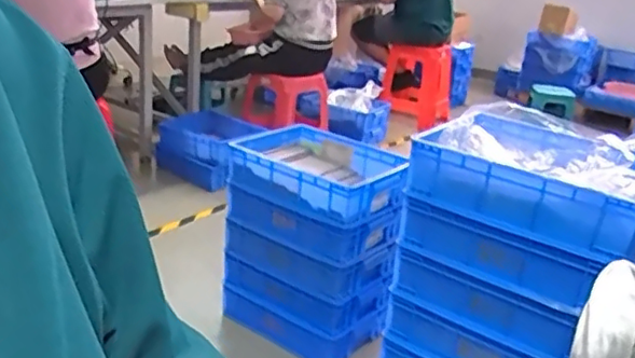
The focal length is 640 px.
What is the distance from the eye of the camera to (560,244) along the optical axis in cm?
98.8

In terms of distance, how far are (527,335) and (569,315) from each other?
8.5cm

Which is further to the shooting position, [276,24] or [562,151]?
[276,24]

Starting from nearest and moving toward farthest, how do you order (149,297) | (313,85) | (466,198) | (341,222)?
1. (149,297)
2. (466,198)
3. (341,222)
4. (313,85)

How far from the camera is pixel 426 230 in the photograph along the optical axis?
3.714 ft

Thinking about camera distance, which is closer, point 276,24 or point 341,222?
point 341,222

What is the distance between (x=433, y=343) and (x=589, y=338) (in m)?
0.66

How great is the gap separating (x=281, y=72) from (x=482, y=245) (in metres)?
1.73

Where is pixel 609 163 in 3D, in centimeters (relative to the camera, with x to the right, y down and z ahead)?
(47.0, -2.5, 103.7)

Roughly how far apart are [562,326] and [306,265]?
65.2cm

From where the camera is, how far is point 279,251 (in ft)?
5.14

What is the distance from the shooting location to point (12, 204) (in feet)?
0.63

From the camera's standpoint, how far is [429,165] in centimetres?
110.2

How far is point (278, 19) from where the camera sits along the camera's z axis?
2434 millimetres

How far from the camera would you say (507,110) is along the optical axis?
3.971 feet

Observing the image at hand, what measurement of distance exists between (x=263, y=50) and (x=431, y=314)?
1.64 metres

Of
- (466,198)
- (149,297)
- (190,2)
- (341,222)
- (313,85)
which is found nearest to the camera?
(149,297)

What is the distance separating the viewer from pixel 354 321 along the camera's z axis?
161.9 centimetres

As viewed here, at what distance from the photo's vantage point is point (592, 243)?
965mm

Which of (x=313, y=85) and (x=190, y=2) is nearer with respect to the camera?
(x=190, y=2)

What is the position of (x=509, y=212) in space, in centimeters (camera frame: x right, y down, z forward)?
(30.6, 5.4, 102.7)

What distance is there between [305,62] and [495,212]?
1696 mm

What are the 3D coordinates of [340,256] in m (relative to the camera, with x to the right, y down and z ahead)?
(0.051, 0.175, 1.462)
